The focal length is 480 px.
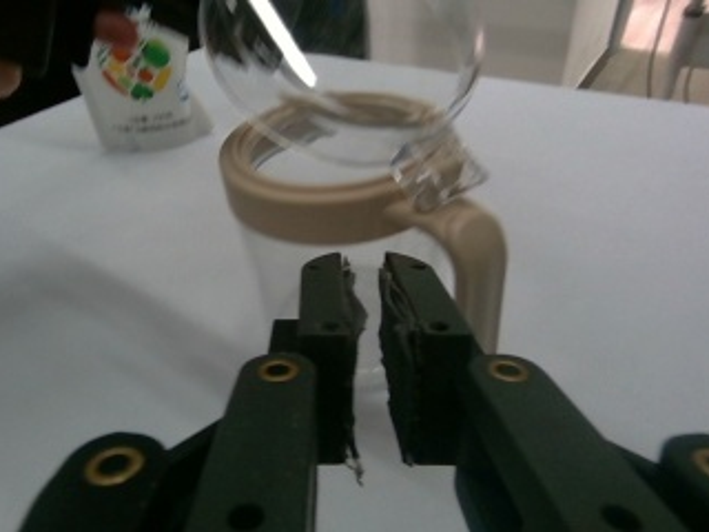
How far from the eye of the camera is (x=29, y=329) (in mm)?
233

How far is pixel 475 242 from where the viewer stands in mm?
125

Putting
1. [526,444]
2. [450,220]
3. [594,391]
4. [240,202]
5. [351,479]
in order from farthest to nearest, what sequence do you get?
[594,391]
[351,479]
[240,202]
[450,220]
[526,444]

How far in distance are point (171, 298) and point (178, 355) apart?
4.1 cm

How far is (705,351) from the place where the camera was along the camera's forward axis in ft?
0.660

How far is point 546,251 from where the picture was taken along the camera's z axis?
10.03 inches

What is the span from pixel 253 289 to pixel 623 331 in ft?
0.561

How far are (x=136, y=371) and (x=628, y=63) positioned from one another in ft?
8.197

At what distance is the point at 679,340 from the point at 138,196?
31.8 centimetres

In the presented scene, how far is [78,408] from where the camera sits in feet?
0.643

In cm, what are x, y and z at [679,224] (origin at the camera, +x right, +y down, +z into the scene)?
(17.1, -2.2, 26.4)

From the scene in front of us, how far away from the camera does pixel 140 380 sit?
0.206 meters

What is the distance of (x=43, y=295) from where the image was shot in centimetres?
25.2

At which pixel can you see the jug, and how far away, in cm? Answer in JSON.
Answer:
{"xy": [353, 211], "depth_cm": 13.5}

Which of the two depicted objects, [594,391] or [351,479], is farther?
[594,391]

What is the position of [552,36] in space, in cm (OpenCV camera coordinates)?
(62.7, -72.9, 156.7)

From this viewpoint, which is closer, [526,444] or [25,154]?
[526,444]

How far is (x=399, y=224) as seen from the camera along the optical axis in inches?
5.38
